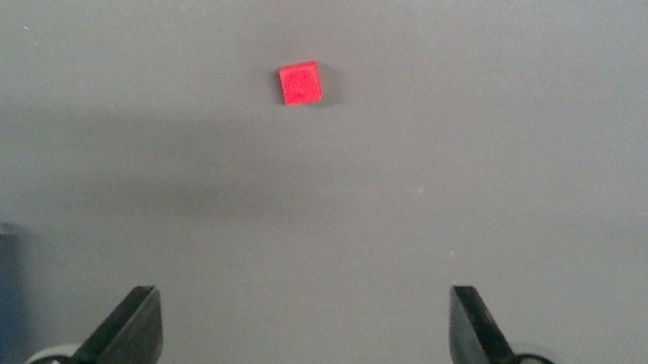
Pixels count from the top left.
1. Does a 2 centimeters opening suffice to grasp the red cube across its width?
no
